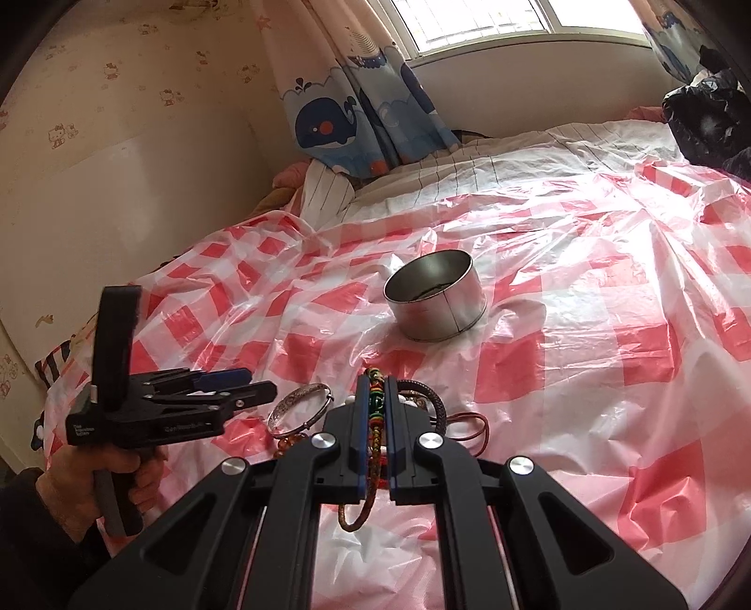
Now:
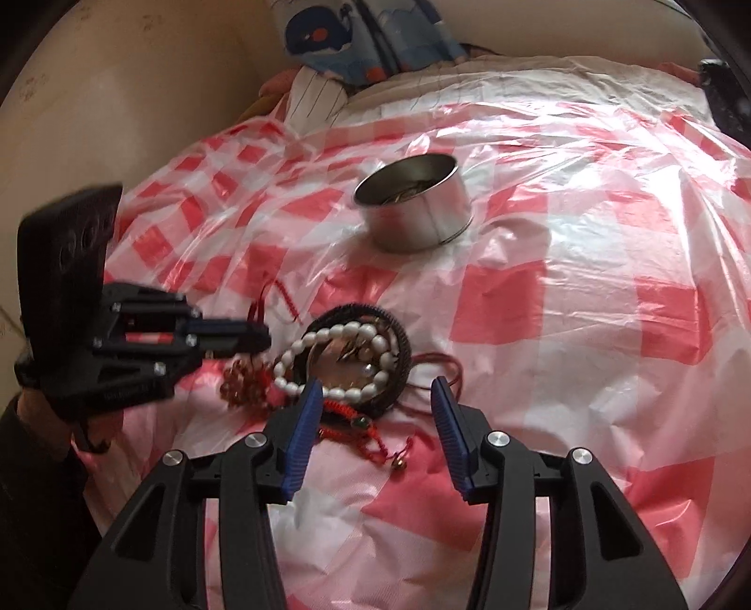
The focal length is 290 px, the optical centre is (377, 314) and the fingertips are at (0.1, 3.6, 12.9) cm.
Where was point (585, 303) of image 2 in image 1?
[576, 357]
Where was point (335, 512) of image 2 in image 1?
[395, 543]
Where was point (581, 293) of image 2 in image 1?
[573, 350]
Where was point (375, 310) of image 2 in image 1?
[411, 383]
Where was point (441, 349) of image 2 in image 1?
[468, 409]
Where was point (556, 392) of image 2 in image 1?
[560, 425]
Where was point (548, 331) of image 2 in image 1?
[550, 382]
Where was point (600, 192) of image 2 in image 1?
[584, 263]
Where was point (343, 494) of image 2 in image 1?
[400, 529]
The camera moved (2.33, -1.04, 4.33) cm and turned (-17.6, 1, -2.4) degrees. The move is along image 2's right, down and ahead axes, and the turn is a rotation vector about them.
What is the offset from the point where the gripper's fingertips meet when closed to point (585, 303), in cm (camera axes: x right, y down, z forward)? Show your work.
In image 1: (576, 357)
Lens distortion: too large to triangulate
Estimated depth ≈ 12.6 cm
Right of the camera ≈ 11.1 cm
Down from the camera ≈ -0.6 cm
From the fingertips = (right, down, depth) - fingertips = (11.1, -0.6, 12.6) - (0.1, 3.6, 12.9) = (11.0, -4.2, -0.3) cm
If I closed now, would that point be between the fingertips? no
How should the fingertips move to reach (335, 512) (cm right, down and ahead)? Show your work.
In image 1: (395, 543)
Lens distortion: too large to triangulate
Estimated depth ≈ 11.5 cm
Right of the camera ≈ -2.0 cm
Down from the camera ≈ 9.5 cm
From the fingertips = (right, down, depth) - fingertips = (-2.0, 9.5, 11.5) - (0.1, 3.6, 12.9) = (-2.1, 5.9, -1.4) cm
If I closed now, would that point be between the fingertips? no
